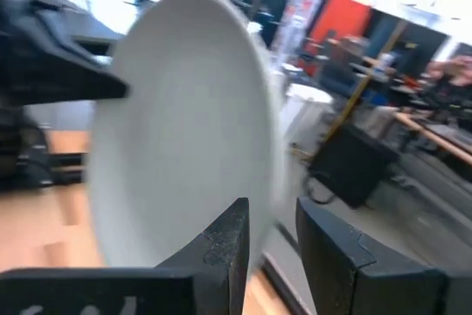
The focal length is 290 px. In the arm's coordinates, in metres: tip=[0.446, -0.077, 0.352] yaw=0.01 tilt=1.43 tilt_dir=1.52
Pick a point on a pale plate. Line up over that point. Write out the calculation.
Pale plate: at (185, 154)
Spot straight below the gripper: (260, 238)
Gap right in the image: about -0.042 m
Gap up in the image: about 0.083 m
Image right, in the arm's axes = (cos(yaw), sin(yaw)) = (cos(0.01), sin(0.01)) = (1.000, 0.010)
Image up, in the arm's axes = (-sin(yaw), cos(yaw)) = (-0.010, 1.000)
Move = gap right * image right + gap up * image up = -0.042 * (1.000, 0.010) + 0.083 * (-0.010, 1.000) = (-0.043, 0.083) m
Target = tip + move = (0.446, -0.077) + (-0.043, 0.083) = (0.403, 0.006) m
Length of the move = sqrt((-0.043)^2 + 0.083^2) = 0.093 m
Lined up already (within 0.02 m)? 0.093 >= 0.02, so no
